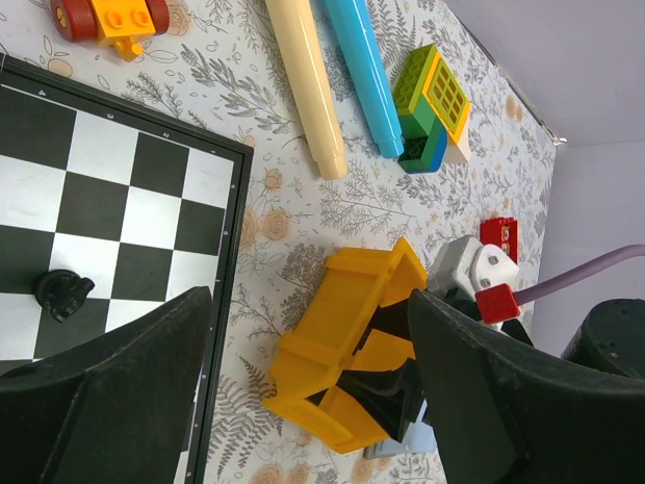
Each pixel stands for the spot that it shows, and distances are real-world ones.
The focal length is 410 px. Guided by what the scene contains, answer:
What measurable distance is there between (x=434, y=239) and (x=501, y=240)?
154mm

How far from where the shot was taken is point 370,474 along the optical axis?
0.478m

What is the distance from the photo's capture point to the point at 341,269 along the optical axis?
1.266ft

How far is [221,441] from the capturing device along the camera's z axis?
332 millimetres

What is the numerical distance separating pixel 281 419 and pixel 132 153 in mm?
266

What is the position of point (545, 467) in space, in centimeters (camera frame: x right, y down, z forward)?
(3.6, 3.6, 6.5)

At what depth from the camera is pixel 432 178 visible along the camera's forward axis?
1.765ft

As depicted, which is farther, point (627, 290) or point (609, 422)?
point (627, 290)

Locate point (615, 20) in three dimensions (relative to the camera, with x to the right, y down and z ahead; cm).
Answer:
(38.3, -28.9, 54.0)

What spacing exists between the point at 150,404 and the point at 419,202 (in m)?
0.467

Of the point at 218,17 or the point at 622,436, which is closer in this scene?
the point at 622,436

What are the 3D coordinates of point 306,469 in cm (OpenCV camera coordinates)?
(-1.6, 22.8, 40.2)

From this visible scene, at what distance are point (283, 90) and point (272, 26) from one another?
5.2 cm

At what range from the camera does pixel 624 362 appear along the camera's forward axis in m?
0.205

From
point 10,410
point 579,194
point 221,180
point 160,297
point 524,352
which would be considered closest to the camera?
point 10,410

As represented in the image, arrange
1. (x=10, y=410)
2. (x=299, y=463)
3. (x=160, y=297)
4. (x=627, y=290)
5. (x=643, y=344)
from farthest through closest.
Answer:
1. (x=627, y=290)
2. (x=299, y=463)
3. (x=160, y=297)
4. (x=643, y=344)
5. (x=10, y=410)

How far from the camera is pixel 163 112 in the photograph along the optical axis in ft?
0.936

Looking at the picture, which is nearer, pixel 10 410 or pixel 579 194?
pixel 10 410

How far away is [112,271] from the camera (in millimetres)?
247

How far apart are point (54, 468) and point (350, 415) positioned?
14.18 inches

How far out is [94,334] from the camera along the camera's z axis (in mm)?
240

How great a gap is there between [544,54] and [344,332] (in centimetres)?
57.0

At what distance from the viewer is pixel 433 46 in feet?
1.535
